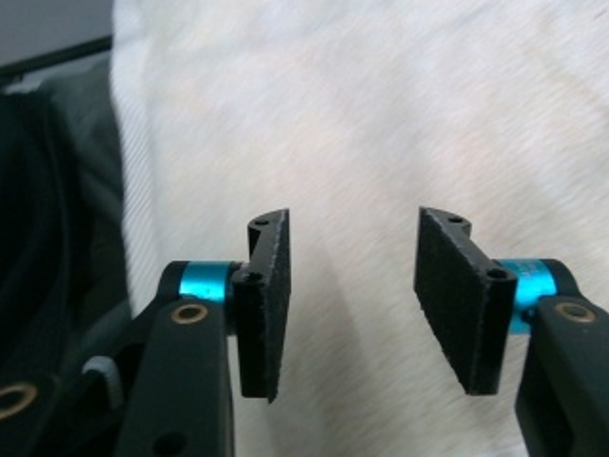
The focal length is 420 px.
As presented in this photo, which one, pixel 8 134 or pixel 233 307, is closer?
pixel 233 307

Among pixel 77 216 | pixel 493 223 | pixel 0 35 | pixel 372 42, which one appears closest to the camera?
pixel 493 223

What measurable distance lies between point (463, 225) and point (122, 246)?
23.3 centimetres

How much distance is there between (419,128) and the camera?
0.16m

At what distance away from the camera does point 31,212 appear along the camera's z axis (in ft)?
0.77

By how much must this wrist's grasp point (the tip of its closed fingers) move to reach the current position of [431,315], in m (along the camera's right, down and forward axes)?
(0.018, 0.013, -0.019)

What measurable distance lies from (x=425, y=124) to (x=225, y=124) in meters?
0.08

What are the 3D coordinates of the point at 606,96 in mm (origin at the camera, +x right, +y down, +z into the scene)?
(115, -50, 154)

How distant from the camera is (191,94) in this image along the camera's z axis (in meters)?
0.19

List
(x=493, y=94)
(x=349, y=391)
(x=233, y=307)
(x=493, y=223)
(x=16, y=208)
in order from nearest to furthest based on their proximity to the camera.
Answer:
1. (x=233, y=307)
2. (x=349, y=391)
3. (x=493, y=223)
4. (x=493, y=94)
5. (x=16, y=208)

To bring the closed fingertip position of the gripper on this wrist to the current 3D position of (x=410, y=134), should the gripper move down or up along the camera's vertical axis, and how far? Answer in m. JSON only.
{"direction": "up", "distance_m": 0.043}

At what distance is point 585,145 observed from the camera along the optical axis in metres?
0.15

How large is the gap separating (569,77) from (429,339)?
0.401 ft

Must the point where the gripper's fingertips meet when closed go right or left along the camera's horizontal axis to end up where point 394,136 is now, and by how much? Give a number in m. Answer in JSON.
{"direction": "right", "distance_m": 0.025}

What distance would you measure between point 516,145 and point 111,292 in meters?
0.23

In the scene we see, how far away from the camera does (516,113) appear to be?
6.15 inches

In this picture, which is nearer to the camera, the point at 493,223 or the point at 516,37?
the point at 493,223

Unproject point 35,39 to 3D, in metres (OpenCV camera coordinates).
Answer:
(-0.873, -0.615, 1.346)

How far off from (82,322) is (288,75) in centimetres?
16.8

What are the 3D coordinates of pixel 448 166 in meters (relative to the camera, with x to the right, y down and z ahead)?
(0.053, -0.023, 0.150)

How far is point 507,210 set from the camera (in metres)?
0.14

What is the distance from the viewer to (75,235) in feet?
0.85

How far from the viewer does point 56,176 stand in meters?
0.26

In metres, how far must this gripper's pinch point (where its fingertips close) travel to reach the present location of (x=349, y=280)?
0.02

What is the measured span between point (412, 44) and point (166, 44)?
12.5 centimetres

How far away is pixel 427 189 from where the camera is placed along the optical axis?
0.15 metres

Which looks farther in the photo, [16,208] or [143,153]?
[16,208]
